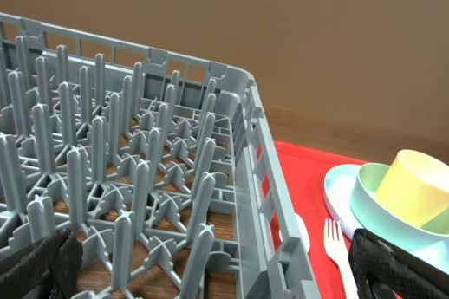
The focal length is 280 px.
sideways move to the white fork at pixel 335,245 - 13.3 centimetres right
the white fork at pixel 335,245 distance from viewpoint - 30.7 centimetres
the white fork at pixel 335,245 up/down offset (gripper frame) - 16.1 centimetres down
